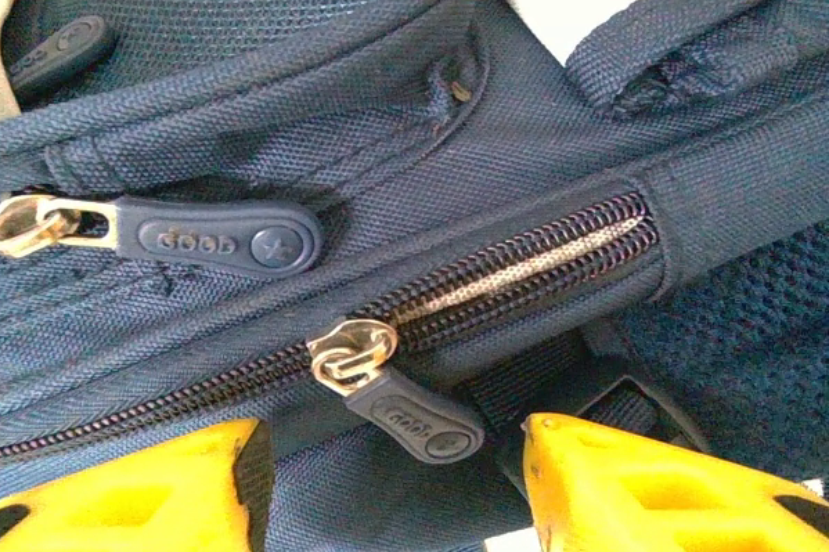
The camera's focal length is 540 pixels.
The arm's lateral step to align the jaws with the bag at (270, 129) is two centimetres left.
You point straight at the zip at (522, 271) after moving two centimetres right and three centimetres up.
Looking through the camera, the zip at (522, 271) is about nine centimetres away.
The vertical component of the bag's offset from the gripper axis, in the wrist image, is five centimetres up.
